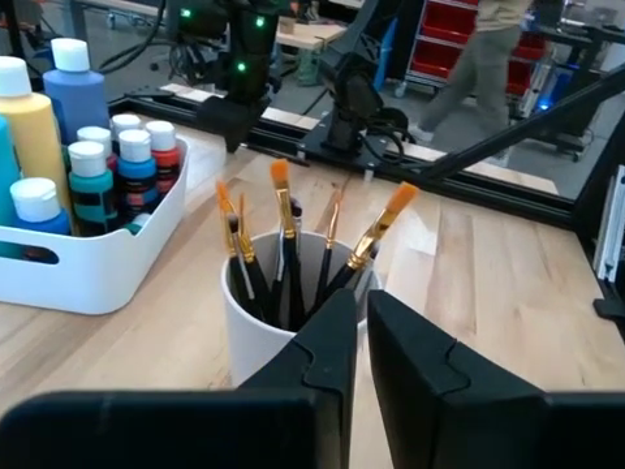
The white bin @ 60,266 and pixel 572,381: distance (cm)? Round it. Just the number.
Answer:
42
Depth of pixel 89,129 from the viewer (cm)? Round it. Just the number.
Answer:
39
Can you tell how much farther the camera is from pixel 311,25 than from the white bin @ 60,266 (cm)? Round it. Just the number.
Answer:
188
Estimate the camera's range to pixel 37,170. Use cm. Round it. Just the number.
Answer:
33
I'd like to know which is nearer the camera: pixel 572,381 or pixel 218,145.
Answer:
pixel 572,381
